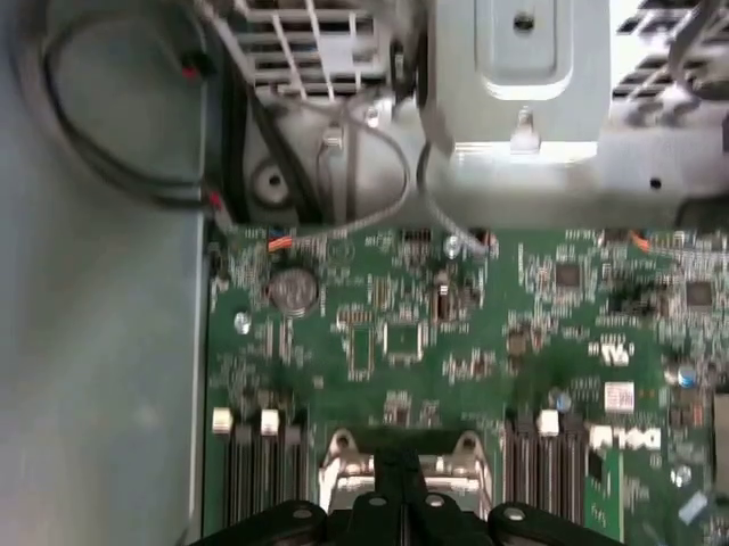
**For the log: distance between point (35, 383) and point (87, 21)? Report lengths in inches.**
3.5 in.

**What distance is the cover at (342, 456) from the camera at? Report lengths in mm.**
197 mm.

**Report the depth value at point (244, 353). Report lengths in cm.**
20.5 cm.

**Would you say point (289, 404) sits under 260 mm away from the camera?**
Yes.

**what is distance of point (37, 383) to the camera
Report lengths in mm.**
107 mm.

